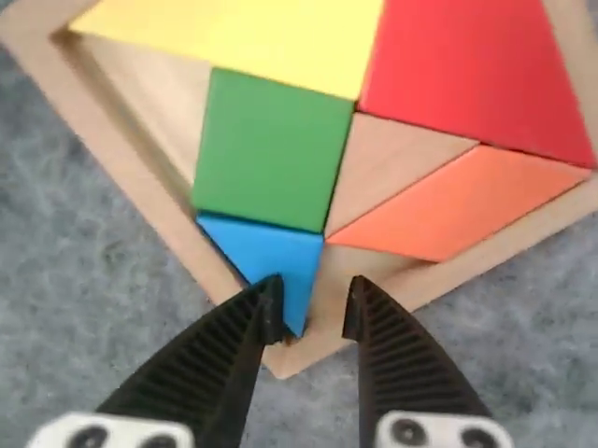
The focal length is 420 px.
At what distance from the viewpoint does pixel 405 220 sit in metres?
0.12

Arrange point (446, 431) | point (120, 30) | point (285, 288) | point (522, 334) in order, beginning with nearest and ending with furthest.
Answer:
1. point (446, 431)
2. point (120, 30)
3. point (285, 288)
4. point (522, 334)

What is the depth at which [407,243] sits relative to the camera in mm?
118

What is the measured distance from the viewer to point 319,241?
0.12 meters

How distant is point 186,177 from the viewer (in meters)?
0.11

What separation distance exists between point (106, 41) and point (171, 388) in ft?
0.27

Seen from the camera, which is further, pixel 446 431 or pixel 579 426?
pixel 579 426

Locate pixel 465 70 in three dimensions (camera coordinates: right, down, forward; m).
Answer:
(0.038, -0.037, 0.103)

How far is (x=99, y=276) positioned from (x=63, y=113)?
48 mm

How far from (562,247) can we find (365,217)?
0.226ft

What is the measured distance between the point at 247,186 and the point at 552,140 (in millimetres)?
81

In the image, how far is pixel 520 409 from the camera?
154 millimetres

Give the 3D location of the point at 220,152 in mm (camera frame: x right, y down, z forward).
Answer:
(-22, -18, 106)

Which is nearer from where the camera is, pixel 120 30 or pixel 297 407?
pixel 120 30

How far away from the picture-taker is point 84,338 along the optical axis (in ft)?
0.43

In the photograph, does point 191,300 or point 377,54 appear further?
point 191,300

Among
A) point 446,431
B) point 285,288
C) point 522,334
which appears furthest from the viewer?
point 522,334

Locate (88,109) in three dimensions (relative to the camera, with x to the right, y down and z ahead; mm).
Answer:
(-53, -28, 102)

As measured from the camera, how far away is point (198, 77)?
4.15 inches

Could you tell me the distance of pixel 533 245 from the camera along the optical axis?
0.13 m

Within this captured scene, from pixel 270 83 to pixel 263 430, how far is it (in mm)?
115

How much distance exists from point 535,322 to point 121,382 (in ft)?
0.45

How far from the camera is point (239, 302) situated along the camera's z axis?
10.8 cm
